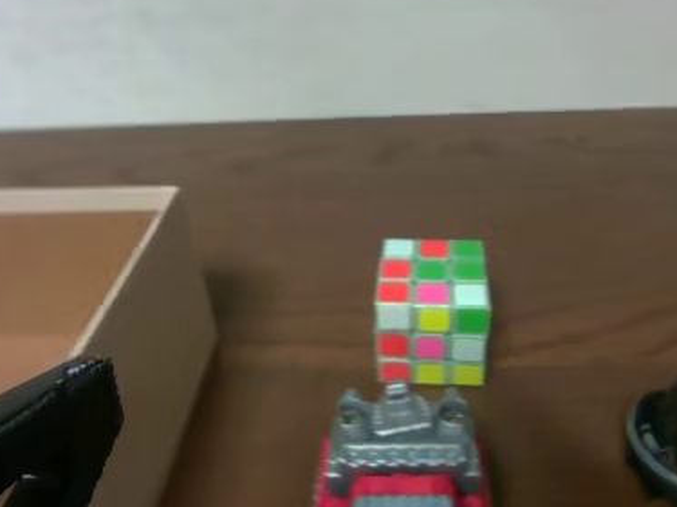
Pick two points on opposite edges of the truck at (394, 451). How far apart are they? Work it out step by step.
Actual size ~ 5.6 cm
Edge pixels: (324, 451), (477, 451)
Apparent size = 477 - 324 = 153 px
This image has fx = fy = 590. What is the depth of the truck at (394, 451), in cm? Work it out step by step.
Distance = focal length * actual size / apparent size = 590 * 5.6 / 153 = 21.6 cm
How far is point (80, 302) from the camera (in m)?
0.334
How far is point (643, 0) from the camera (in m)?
0.551
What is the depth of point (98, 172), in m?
0.533
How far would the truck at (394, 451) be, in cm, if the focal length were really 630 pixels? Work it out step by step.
Distance = focal length * actual size / apparent size = 630 * 5.6 / 153 = 23.1 cm
